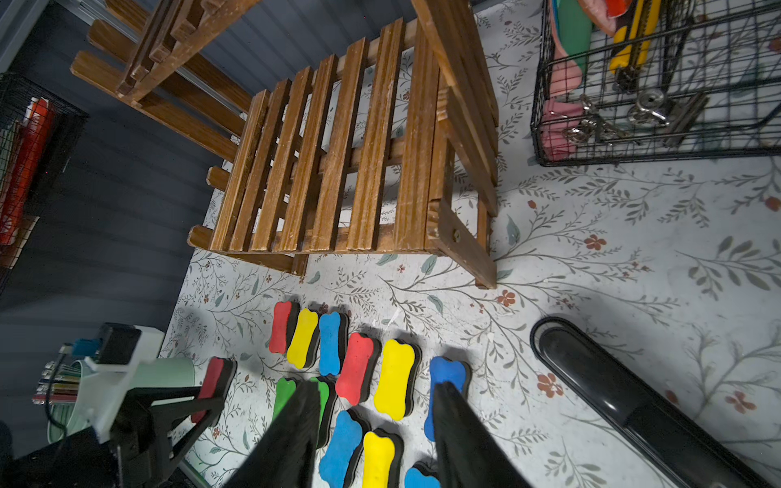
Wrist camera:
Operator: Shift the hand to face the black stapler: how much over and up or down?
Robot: Right: 15.7 centimeters / down: 7.6 centimeters.
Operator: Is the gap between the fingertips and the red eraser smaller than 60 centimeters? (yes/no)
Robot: Yes.
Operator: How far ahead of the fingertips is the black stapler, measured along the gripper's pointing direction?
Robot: About 5.1 centimeters.
